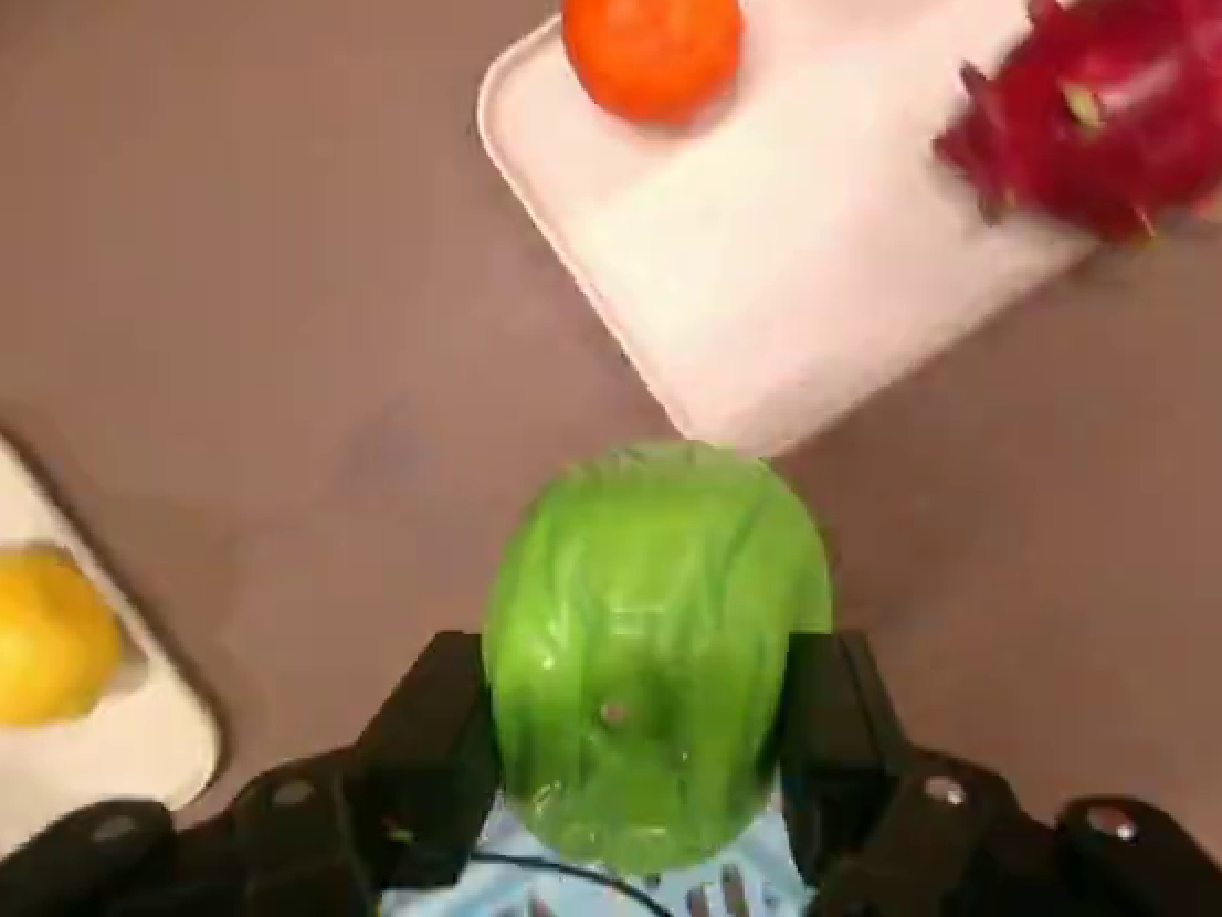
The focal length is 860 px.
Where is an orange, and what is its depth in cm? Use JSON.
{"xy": [652, 23], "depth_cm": 32.0}
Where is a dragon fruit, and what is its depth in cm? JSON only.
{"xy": [1145, 60], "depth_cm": 30.5}
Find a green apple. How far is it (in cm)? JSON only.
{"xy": [652, 650], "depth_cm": 11.8}
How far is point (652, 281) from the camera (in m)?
0.399
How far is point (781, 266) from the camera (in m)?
0.398
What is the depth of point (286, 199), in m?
0.396
